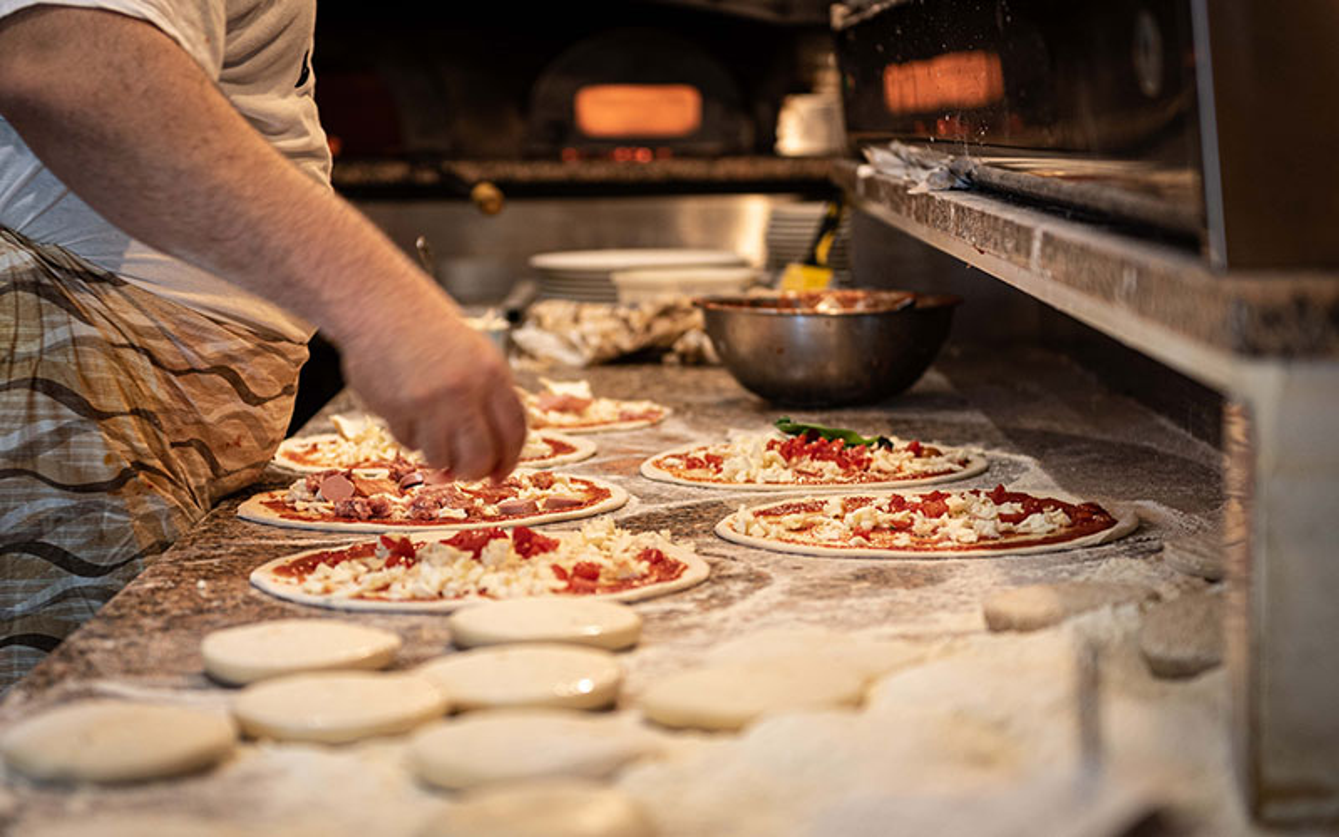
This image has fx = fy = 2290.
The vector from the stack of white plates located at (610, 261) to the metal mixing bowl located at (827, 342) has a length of 0.8 metres.
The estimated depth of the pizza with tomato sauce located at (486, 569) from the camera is 1.7 metres.
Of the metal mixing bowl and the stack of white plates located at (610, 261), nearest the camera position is the metal mixing bowl.
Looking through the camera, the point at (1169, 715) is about 1.4 metres away.
